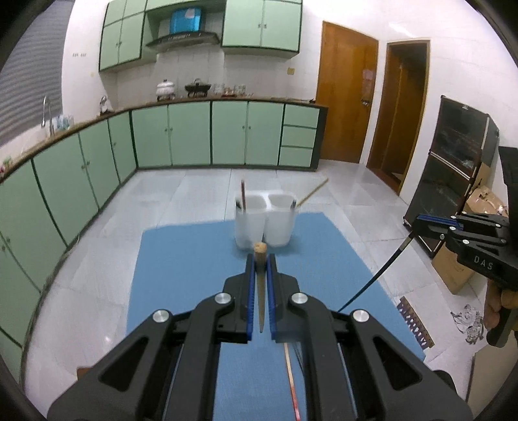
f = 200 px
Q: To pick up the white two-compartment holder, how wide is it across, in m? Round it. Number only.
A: 0.14
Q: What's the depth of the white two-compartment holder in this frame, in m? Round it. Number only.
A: 0.45
